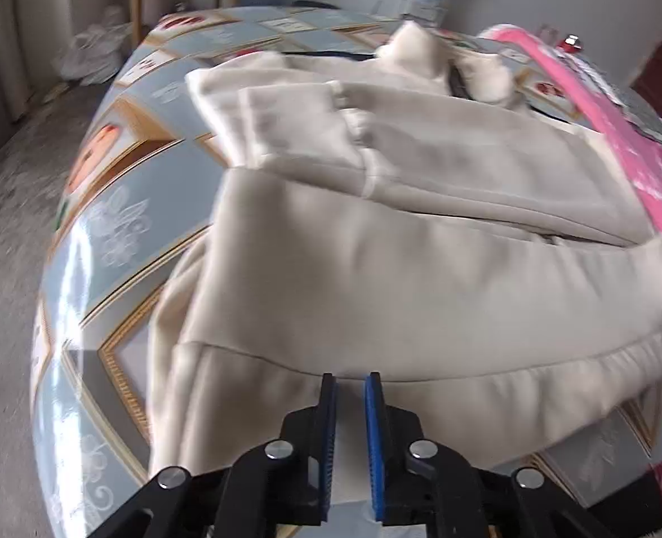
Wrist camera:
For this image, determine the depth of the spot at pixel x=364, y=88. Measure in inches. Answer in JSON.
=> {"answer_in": 9.9}
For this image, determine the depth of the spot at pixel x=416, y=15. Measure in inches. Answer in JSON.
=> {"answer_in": 55.8}
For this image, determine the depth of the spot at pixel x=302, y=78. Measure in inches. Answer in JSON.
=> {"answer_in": 9.9}
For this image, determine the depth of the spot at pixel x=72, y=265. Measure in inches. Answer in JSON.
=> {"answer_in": 6.1}
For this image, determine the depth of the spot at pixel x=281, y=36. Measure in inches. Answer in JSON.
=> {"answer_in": 13.9}
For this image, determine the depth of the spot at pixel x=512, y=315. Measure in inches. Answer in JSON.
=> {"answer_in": 6.5}
